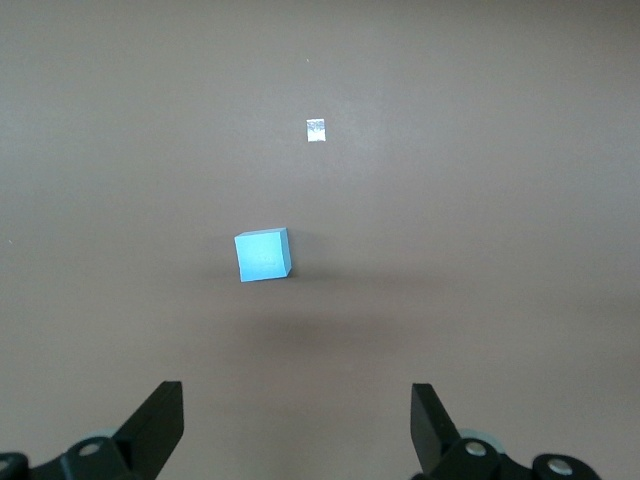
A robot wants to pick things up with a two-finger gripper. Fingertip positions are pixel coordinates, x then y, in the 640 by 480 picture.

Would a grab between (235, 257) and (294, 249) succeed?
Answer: Yes

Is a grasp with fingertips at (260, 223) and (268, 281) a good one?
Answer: Yes

